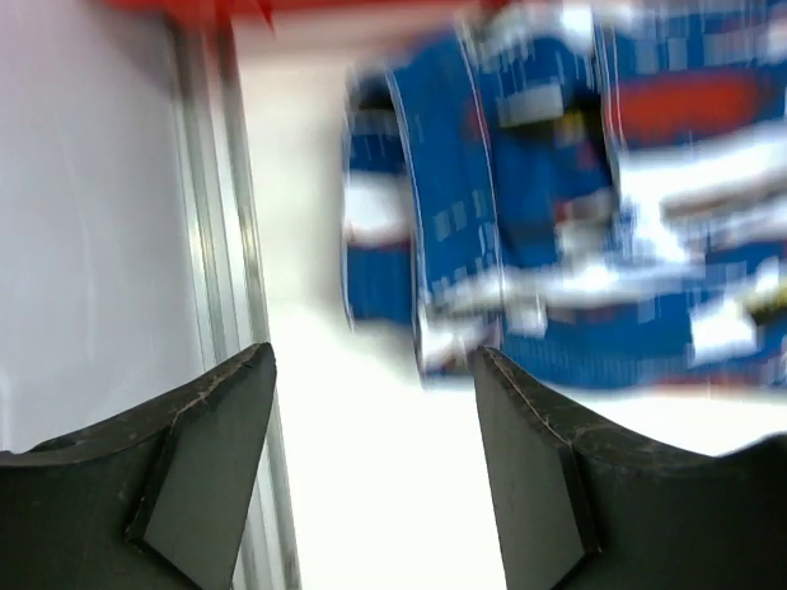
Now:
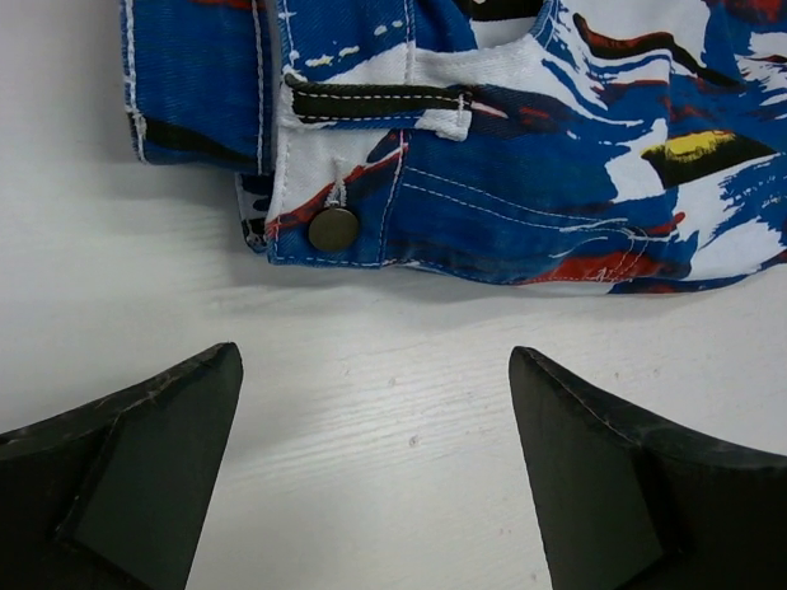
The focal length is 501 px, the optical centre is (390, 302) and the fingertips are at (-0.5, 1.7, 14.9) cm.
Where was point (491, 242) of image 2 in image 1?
[575, 376]
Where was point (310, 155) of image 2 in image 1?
[440, 331]
